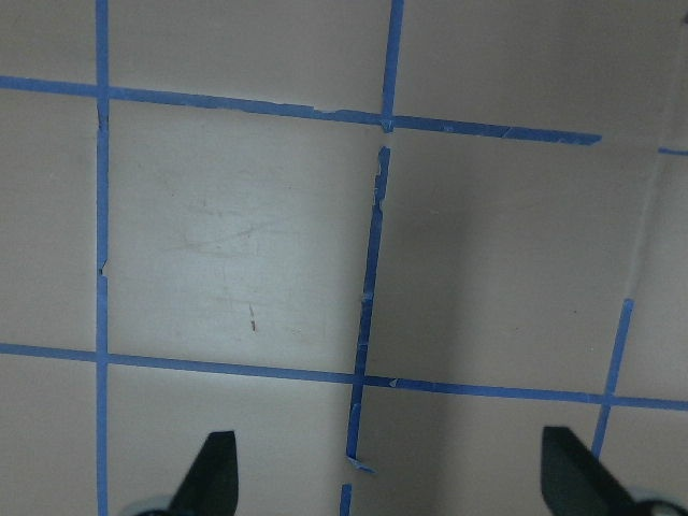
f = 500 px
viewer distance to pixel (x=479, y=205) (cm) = 43.9
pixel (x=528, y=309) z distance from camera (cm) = 45.9
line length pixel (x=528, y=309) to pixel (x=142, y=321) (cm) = 35.4
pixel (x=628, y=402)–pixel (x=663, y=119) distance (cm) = 26.3
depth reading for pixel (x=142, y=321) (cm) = 45.7
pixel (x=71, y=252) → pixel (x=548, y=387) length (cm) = 45.7
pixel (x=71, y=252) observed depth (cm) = 44.3
